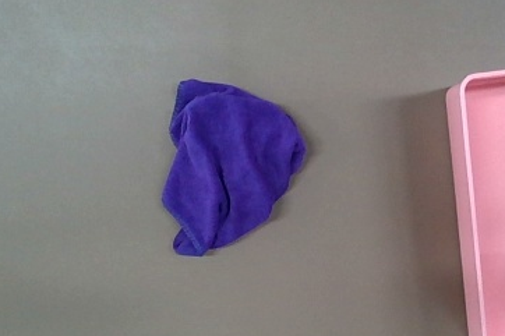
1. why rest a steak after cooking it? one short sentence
Resting lets the juices settle so less runs out when you cut it.
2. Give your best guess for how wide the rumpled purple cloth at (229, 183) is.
125 mm.
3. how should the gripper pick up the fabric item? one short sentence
Pinch a raised fold near the middle and lift straight up slowly.
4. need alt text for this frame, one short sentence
A crumpled cloth lies on a plain grey surface, with part of a pink tray at the right edge.
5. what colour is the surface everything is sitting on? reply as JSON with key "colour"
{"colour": "grey"}
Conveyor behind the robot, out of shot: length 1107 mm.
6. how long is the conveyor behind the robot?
1107 mm
